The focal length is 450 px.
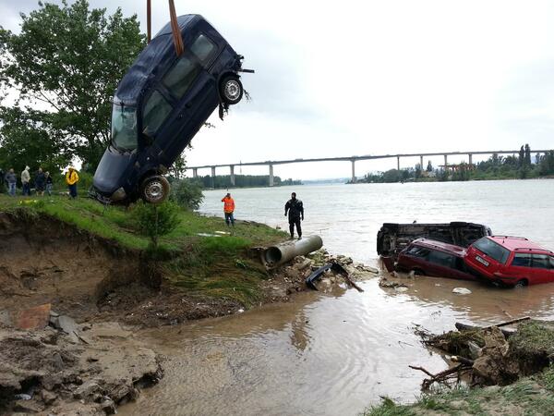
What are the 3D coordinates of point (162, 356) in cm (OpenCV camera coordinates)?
(-210, 273, 823)

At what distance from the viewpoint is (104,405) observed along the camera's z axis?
234 inches

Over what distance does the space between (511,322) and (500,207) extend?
46.8 meters

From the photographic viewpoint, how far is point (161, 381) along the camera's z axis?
7172 mm

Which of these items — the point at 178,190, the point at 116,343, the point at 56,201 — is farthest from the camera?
the point at 178,190

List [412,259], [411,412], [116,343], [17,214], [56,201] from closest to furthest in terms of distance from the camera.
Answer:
[411,412], [116,343], [17,214], [56,201], [412,259]

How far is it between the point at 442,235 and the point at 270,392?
46.8 feet

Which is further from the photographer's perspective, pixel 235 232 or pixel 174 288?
pixel 235 232

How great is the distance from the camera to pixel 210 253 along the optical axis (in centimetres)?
1288

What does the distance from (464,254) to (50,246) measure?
12.9 m

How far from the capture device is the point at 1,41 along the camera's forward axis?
73.6 feet

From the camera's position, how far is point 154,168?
31.4 ft

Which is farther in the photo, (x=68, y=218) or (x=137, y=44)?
(x=137, y=44)

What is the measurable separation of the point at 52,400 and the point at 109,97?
1931 centimetres

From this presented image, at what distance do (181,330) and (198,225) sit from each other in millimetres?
8329

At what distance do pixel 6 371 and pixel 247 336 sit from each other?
4687mm

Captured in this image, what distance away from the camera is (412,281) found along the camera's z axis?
15484 millimetres

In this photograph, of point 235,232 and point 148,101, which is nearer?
point 148,101

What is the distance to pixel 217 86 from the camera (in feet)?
31.9

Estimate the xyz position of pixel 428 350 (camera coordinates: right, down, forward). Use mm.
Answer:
(2931, 2753, 8609)

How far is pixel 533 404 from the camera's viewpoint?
4.36 m

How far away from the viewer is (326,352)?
859 cm

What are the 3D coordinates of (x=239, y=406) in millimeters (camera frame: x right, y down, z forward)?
(-542, 2871, 6469)
